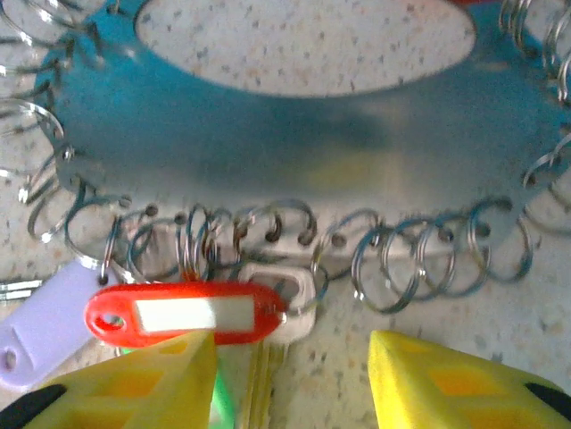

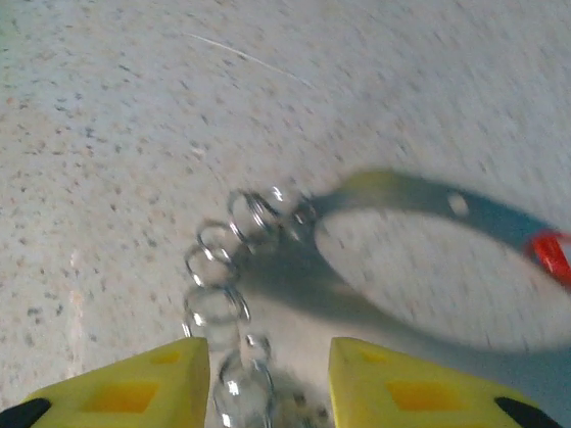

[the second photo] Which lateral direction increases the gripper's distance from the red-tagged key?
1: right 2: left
2: left
